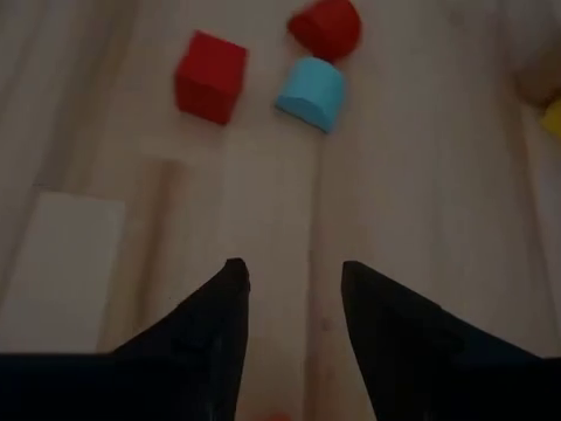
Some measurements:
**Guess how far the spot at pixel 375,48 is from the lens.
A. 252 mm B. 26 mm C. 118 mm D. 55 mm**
A. 252 mm

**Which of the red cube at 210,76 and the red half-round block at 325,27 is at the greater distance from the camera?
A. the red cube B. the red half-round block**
B. the red half-round block

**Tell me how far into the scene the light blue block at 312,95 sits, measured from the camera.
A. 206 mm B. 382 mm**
A. 206 mm

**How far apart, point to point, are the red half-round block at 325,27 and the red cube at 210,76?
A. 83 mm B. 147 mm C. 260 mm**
A. 83 mm

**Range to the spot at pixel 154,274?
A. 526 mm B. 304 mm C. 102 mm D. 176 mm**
D. 176 mm

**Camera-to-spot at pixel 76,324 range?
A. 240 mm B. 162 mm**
B. 162 mm

